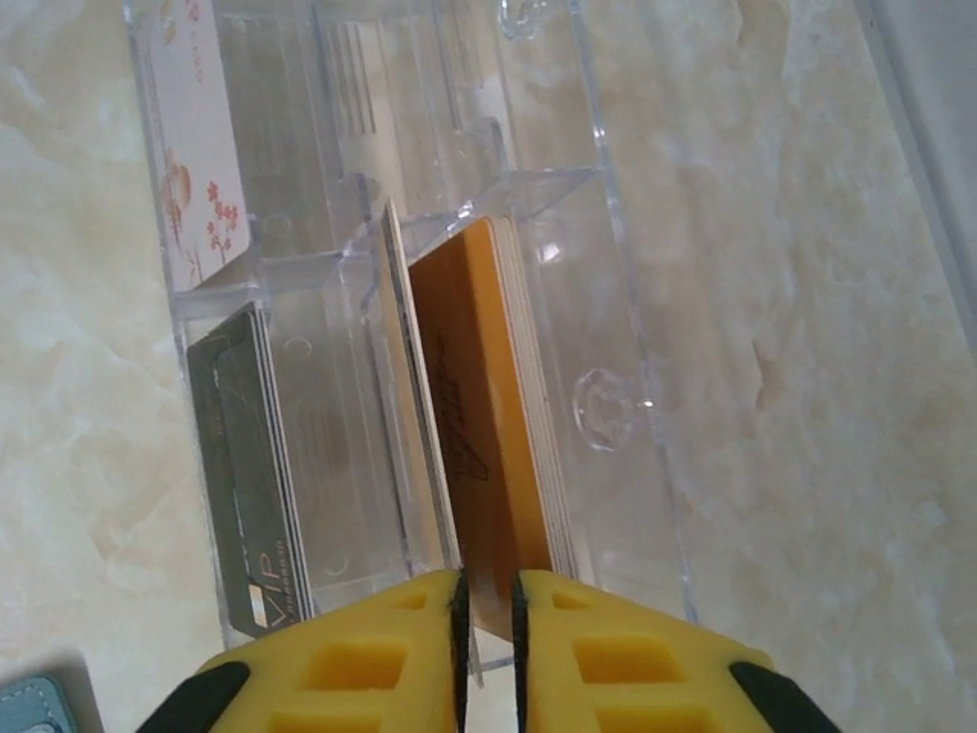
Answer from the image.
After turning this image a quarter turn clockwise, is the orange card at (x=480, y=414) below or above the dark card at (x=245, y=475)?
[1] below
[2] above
1
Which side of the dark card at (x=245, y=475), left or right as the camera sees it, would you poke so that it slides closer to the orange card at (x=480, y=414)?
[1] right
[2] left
2
